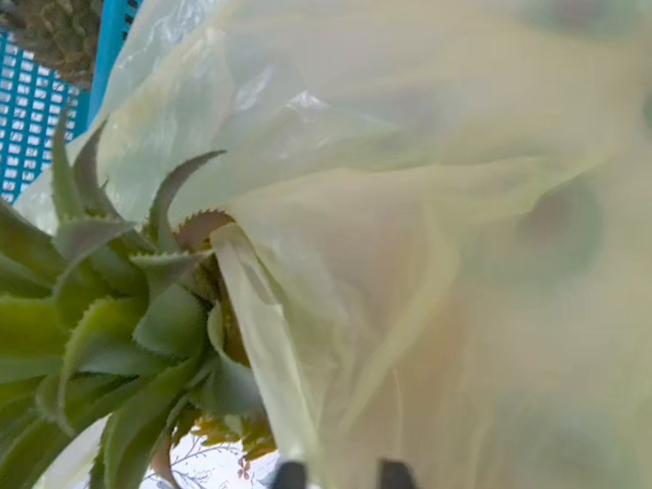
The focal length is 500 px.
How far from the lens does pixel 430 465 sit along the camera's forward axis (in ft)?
0.58

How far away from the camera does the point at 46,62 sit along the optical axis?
0.33 metres

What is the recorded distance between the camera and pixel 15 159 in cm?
45.9

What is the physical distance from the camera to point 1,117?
452 millimetres

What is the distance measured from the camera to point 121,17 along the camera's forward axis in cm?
28.5

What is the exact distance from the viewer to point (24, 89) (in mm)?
460

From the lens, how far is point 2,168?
45.2 cm

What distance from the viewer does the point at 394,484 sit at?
86 mm
